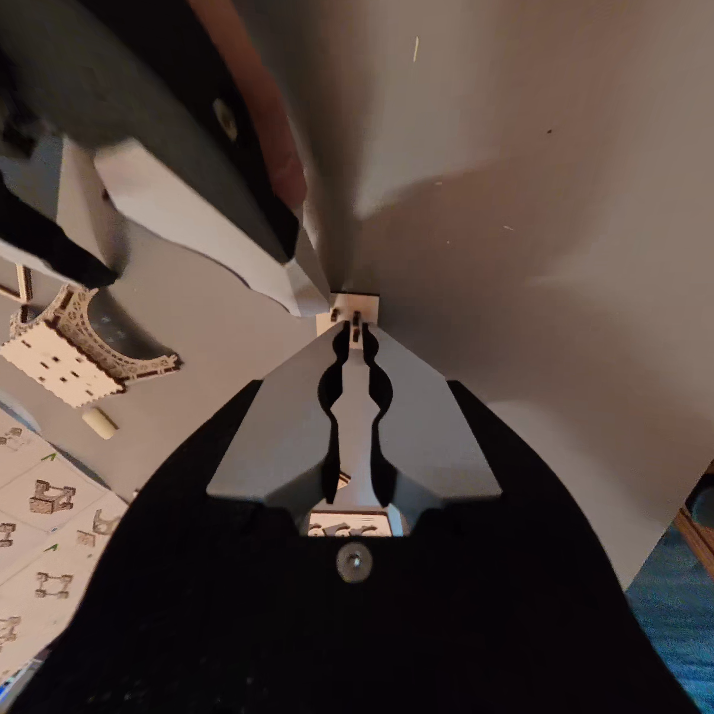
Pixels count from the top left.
**Question:** Next, the distance between the point at (28, 346) and the plate at pixel (363, 305).
a: 48 millimetres
b: 25 millimetres
c: 90 millimetres
d: 172 millimetres
**Answer:** d

**Question:** From where this photo was taken, how far away is the plate at pixel (363, 305)?
a: 149 millimetres
b: 76 millimetres
c: 293 millimetres
**Answer:** a

**Question:** Tell me the distance between the point at (332, 670) and the point at (632, 335).
a: 269 millimetres
b: 179 millimetres
**Answer:** b

**Question:** Distance of the point at (665, 264) from camera < 200 millimetres?
a: No
b: Yes
**Answer:** b

**Question:** Between the point at (514, 544) and the point at (665, 264), what's the distance?
a: 425 millimetres
b: 244 millimetres
c: 140 millimetres
d: 80 millimetres
**Answer:** c

**Question:** which one is more distant the point at (332, 670) or the point at (632, 335)
a: the point at (632, 335)
b: the point at (332, 670)
**Answer:** a

**Question:** is the point at (514, 544) nearer to camera compared to the point at (646, 345)
a: Yes
b: No
**Answer:** a

**Question:** what depth is the point at (392, 314) at
a: 153 millimetres
b: 77 millimetres
**Answer:** a

